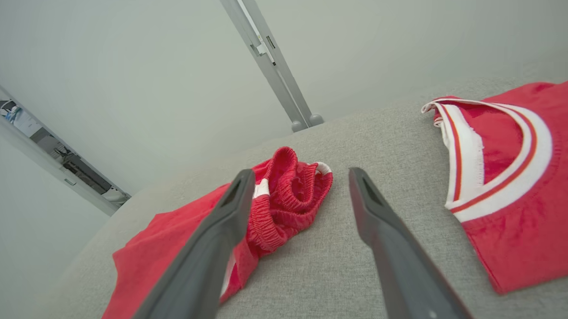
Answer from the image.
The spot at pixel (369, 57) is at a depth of 617mm.
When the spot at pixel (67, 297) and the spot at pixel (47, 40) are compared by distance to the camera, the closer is the spot at pixel (67, 297).
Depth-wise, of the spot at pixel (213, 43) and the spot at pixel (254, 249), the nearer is the spot at pixel (254, 249).
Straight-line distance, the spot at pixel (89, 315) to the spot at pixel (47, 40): 914mm.
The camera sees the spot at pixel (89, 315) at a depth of 325mm.
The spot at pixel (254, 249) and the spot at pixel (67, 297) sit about 416mm from each other.
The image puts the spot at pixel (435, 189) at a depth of 202mm.
